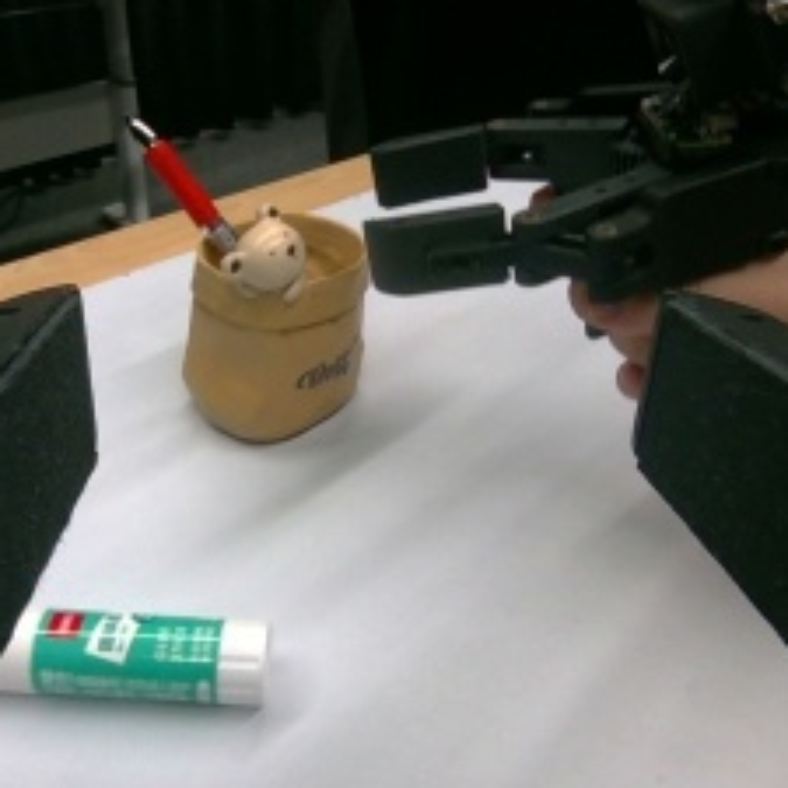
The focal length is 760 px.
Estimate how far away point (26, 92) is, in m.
2.020
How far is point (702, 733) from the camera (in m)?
0.233
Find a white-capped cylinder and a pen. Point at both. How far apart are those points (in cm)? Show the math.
White-capped cylinder: at (82, 653), depth ~ 22.9 cm
Pen: at (166, 162), depth ~ 31.1 cm
Gap across the image ~ 17.0 cm
Depth gap = 31.1 - 22.9 = 8.2 cm
Straight-line distance = sqrt(gap across the image**2 + depth gap**2) = sqrt(17.0**2 + 8.2**2) = 18.9 cm
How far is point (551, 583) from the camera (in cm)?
28.1
